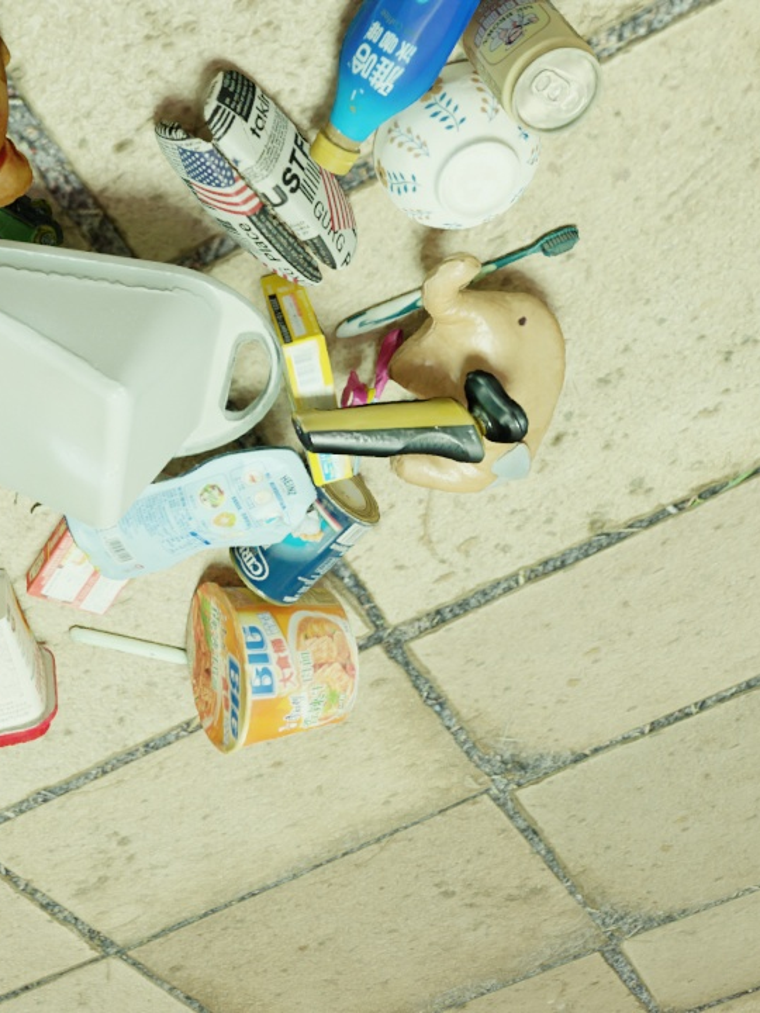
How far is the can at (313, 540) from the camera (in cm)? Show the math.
Edge pixels: (246, 585), (374, 497)
Actual size parallel to the image plane ≈ 12.9 cm
Apparent size = √((374 - 246)² + (585 - 497)²) = 155 px
Focal length ≈ 1290 px
Depth = focal length · actual size / apparent size = 1290 · 12.9 / 155 = 107.4 cm
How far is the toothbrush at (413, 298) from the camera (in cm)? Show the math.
Edge pixels: (334, 335), (579, 232)
Actual size parallel to the image plane ≈ 19.7 cm
Apparent size = √((579 - 334)² + (335 - 232)²) = 266 px
Depth = focal length · actual size / apparent size = 1290 · 19.7 / 266 = 95.5 cm
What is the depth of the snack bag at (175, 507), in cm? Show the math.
Edge pixels: (75, 542), (314, 484)
Actual size parallel to the image plane ≈ 19.1 cm
Apparent size = √((314 - 75)² + (542 - 484)²) = 246 px
Depth = focal length · actual size / apparent size = 1290 · 19.1 / 246 = 100.2 cm
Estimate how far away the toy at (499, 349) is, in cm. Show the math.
Edge pixels: (469, 254), (469, 493)
Actual size parallel to the image plane ≈ 18.0 cm
Apparent size = 493 - 254 = 239 px
Depth = focal length · actual size / apparent size = 1290 · 18.0 / 239 = 97.2 cm
